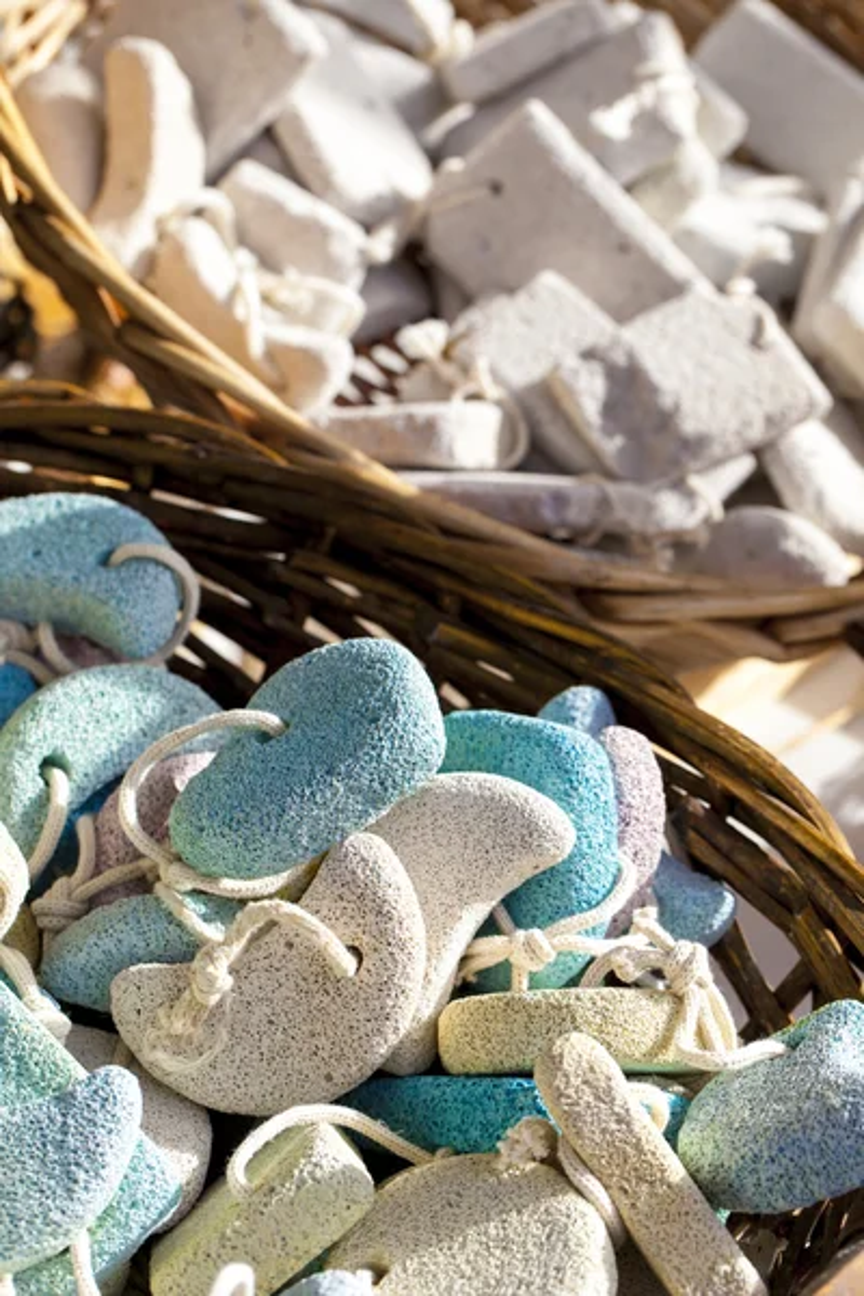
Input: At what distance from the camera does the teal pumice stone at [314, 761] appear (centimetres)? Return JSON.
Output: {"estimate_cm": 63.1}
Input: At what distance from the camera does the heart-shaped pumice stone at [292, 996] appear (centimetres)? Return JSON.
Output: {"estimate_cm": 61.9}
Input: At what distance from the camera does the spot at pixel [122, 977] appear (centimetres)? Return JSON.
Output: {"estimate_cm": 62.7}
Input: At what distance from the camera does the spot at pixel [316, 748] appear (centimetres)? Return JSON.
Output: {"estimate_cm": 63.3}
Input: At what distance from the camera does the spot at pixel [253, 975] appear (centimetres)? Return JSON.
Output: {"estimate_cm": 62.1}
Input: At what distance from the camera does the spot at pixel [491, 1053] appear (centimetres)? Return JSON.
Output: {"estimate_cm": 62.1}
